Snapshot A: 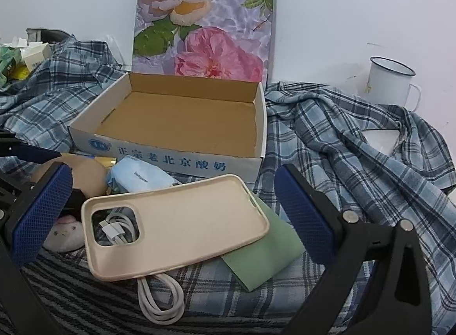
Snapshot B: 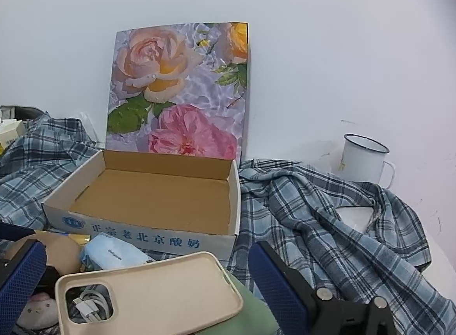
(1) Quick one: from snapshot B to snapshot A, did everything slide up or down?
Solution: up
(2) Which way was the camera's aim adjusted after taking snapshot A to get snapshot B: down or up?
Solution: up
